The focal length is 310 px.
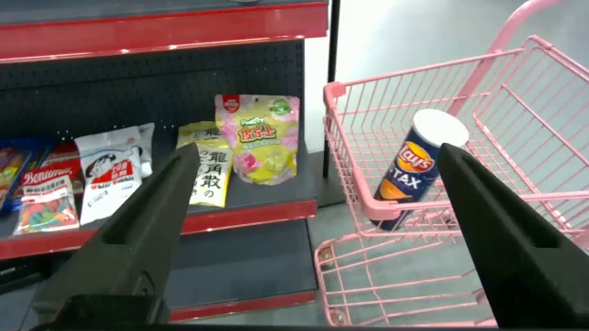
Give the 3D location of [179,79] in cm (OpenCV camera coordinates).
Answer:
(-27.9, -20.7, 74.5)

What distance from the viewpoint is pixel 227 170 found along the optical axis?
28.19 inches

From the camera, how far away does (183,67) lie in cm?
72.3

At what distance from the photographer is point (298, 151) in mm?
775

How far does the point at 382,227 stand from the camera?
0.47m

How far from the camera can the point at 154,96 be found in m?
0.77

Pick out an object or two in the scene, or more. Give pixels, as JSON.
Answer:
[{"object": "pink cart", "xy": [398, 75]}]

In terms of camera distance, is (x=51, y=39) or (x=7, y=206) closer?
(x=51, y=39)

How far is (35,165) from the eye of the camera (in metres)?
0.75

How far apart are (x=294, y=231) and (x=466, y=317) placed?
61.2cm

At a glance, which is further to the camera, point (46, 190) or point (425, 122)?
point (46, 190)

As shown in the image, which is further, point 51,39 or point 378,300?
point 378,300

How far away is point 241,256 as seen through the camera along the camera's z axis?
1.02 m

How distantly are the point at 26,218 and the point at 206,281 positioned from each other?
50.6cm

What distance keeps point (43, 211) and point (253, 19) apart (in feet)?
2.06

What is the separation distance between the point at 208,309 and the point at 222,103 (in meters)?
0.66

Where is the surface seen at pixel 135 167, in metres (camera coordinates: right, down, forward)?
(-0.361, 0.006, 0.701)

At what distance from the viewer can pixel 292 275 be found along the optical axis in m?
0.98
